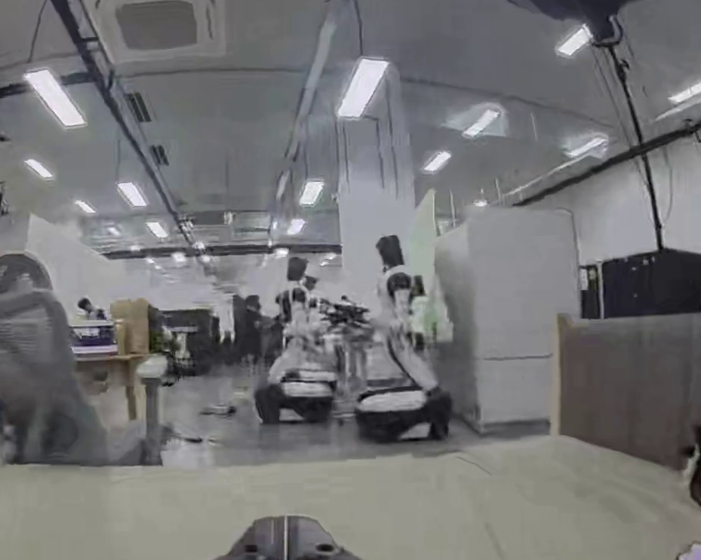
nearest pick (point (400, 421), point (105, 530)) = Point (105, 530)
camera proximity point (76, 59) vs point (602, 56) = Point (76, 59)
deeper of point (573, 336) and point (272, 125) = Point (272, 125)
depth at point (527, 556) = 0.51m
